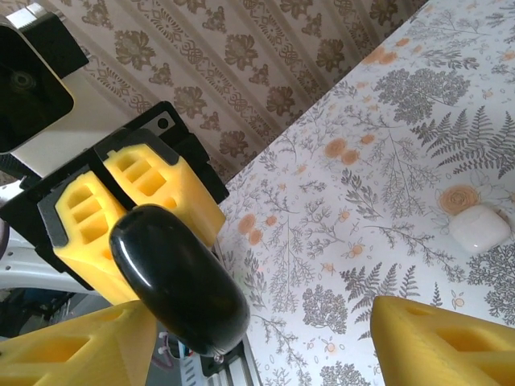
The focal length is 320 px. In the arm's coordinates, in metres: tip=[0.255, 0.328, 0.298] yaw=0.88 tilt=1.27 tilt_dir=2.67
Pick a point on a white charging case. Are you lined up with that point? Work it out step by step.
White charging case: at (480, 227)
Where the gripper would land, going straight down: (263, 312)
Gap right in the image ≈ 0.085 m
Gap up in the image ≈ 0.144 m
Image right, in the arm's axes = (cos(yaw), sin(yaw)) = (cos(0.88), sin(0.88)) = (0.637, 0.771)
Image up, in the arm's axes = (-sin(yaw), cos(yaw)) = (-0.771, 0.637)
Move = gap right × image right + gap up × image up = 0.085 × (0.637, 0.771) + 0.144 × (-0.771, 0.637) = (-0.057, 0.157) m
New position = tip + move = (0.255, 0.328) + (-0.057, 0.157) = (0.198, 0.485) m
Distance to move = √((-0.057)² + 0.157²) = 0.167 m
Lined up (within 0.02 m)? 0.167 ≥ 0.02, so no
